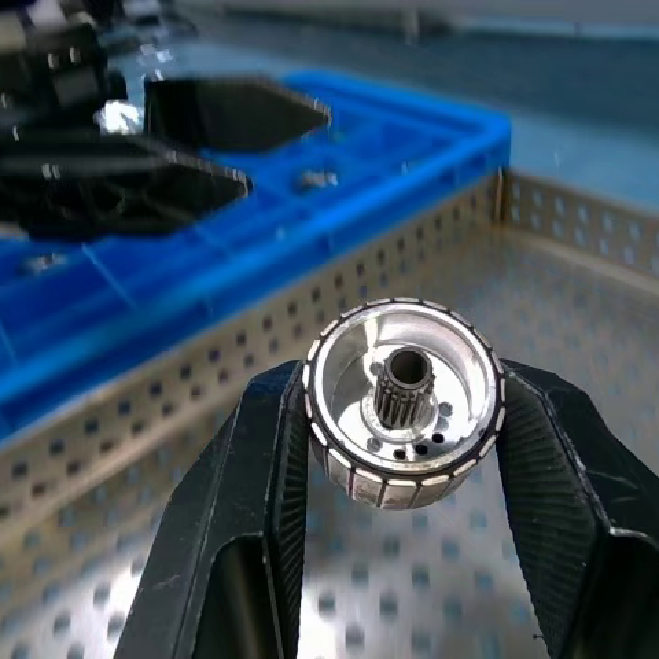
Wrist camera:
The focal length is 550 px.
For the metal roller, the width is 31 millimetres.
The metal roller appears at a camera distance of 82 millimetres.
